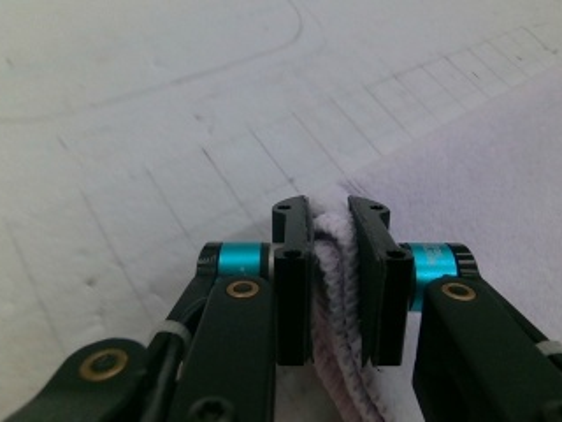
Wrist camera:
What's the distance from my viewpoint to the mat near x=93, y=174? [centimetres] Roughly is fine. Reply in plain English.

From the lens, the mat near x=93, y=174 is about 12 centimetres away.

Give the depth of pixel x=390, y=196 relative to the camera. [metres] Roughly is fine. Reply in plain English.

The z-distance from the camera to pixel x=390, y=196 is 0.12 metres.

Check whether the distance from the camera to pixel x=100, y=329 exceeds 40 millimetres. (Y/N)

Y

